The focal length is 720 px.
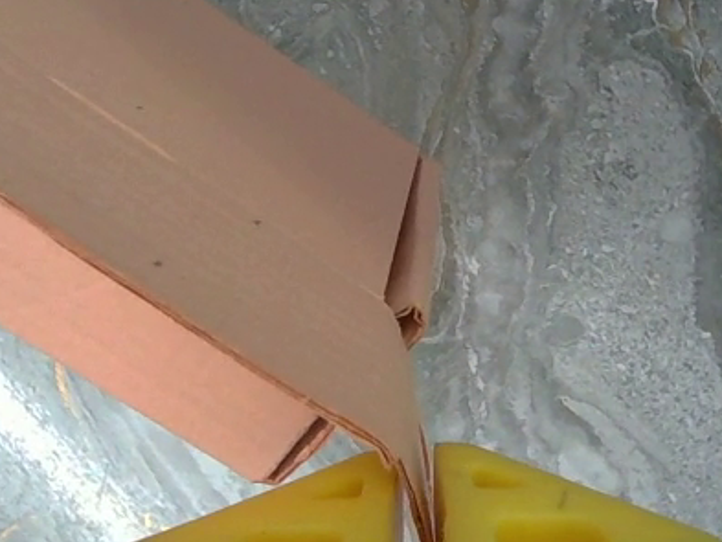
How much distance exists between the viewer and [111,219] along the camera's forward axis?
0.094 meters

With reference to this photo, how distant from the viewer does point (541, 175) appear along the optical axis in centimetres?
25.5

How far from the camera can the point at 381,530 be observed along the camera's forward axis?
0.072 metres

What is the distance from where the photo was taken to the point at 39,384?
0.264 metres

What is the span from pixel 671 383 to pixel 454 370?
7.8 centimetres

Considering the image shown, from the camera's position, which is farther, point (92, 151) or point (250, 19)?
point (250, 19)

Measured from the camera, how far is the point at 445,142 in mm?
257

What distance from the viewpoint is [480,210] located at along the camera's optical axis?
0.256 meters

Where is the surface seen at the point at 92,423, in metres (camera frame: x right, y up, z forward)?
(-0.094, -0.053, 0.263)

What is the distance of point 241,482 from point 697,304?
6.84 inches

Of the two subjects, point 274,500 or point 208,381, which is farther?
point 208,381

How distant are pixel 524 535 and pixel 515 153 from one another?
200 mm

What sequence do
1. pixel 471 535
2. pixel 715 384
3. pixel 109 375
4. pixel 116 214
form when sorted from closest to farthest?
pixel 471 535, pixel 116 214, pixel 109 375, pixel 715 384

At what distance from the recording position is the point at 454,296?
0.256m

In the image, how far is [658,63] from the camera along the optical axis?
0.253 meters

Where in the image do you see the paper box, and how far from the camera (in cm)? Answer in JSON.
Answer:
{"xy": [135, 195], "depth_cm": 10.1}

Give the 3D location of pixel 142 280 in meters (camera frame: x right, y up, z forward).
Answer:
(-0.026, -0.001, 0.087)

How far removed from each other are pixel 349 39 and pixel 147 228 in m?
0.182
